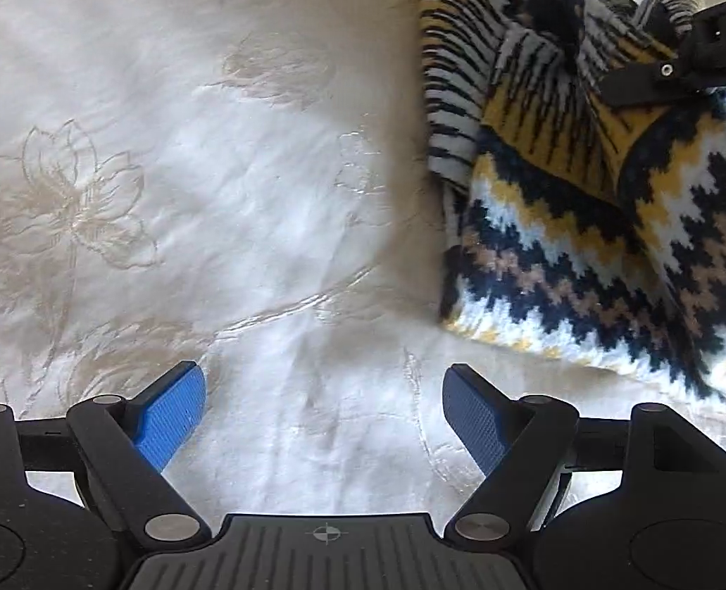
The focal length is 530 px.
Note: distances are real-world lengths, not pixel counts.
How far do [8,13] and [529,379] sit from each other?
0.919 ft

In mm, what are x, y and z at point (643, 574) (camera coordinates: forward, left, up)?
(52, -35, -35)

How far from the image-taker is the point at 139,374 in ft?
0.53

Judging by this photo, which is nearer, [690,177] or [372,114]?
[690,177]

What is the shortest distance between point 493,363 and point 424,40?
0.544ft

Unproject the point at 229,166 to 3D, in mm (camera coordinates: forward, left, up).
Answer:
(200, 53, 51)

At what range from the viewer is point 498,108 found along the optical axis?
233 millimetres

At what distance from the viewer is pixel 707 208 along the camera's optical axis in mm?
183

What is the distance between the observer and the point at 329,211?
0.21 metres

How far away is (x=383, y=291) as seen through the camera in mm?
206

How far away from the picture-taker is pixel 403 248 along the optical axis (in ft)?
0.70

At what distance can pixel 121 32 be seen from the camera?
0.19m

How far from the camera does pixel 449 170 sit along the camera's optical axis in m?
0.23

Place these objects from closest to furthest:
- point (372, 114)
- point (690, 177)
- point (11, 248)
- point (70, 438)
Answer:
point (70, 438) → point (11, 248) → point (690, 177) → point (372, 114)

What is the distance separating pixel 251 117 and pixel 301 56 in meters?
0.04

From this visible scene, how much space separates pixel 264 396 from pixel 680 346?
204mm

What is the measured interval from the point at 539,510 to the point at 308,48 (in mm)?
223

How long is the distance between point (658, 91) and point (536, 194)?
0.08 meters

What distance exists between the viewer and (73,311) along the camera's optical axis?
6.33 inches

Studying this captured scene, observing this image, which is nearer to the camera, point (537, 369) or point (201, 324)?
point (201, 324)

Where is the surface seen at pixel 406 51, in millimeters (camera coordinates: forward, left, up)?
(248, -24, 124)

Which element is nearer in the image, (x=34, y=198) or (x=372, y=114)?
(x=34, y=198)

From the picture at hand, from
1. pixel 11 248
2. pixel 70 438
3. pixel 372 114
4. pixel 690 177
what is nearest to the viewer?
pixel 70 438
